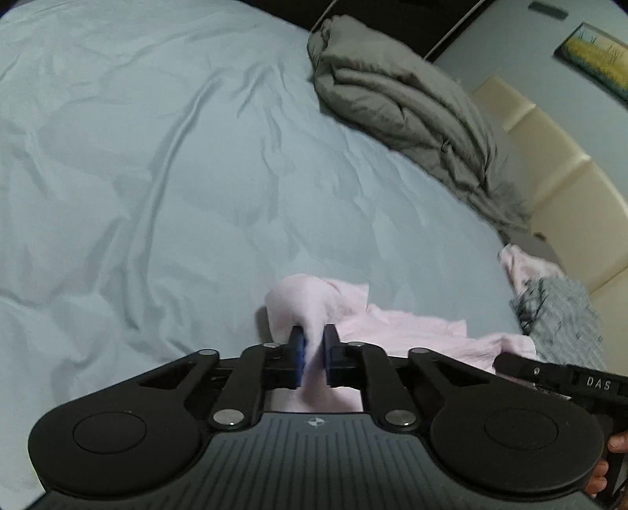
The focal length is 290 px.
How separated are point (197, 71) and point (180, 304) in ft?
1.12

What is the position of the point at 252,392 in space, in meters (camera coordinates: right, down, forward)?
(-0.017, 0.034, 0.072)

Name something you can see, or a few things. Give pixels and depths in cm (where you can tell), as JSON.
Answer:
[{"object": "grey duvet", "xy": [397, 94], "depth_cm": 52.1}, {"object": "striped cloth", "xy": [565, 314], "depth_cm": 46.3}, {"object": "bed", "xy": [165, 188], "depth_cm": 19.9}, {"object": "pink garment", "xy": [397, 330]}]

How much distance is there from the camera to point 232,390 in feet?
0.24

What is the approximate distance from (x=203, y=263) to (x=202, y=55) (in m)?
0.39

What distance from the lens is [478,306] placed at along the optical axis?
1.374 ft

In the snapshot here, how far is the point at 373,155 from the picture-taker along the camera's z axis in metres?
0.50

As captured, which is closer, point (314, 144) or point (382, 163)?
point (314, 144)

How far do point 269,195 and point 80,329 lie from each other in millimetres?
199

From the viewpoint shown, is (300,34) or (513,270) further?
(300,34)

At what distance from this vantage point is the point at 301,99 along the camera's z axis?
1.507 feet

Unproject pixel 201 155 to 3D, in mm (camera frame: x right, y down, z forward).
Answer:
(-103, -98, 240)

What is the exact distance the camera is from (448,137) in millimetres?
609

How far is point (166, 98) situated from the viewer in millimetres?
254

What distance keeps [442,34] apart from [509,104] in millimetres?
1159

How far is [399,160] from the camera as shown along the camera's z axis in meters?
0.57

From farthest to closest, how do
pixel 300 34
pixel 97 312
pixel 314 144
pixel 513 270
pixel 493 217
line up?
pixel 300 34 → pixel 493 217 → pixel 513 270 → pixel 314 144 → pixel 97 312

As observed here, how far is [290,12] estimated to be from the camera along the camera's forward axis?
1576 millimetres
